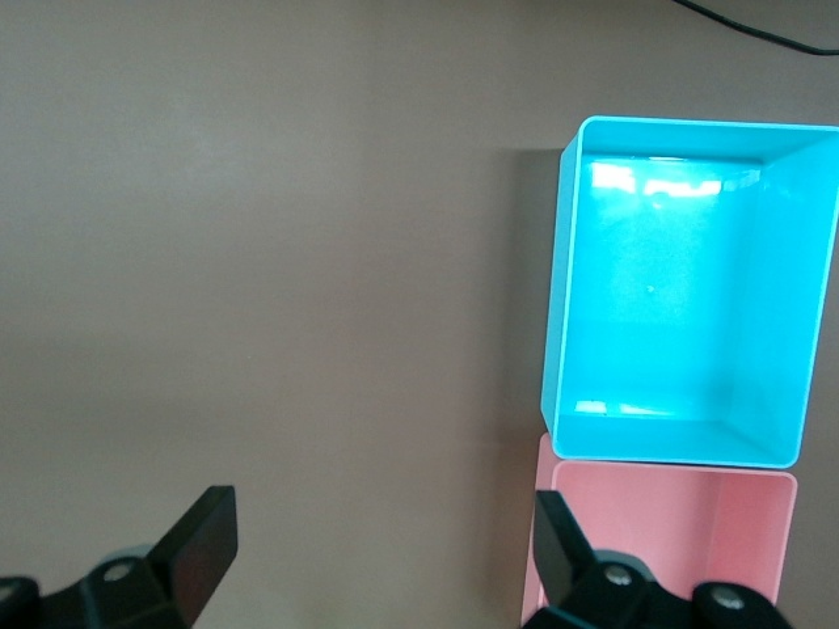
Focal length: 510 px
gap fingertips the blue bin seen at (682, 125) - 17.0 inches.
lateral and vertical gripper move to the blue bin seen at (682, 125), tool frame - Right: 9.5 inches, up: 7.7 inches.
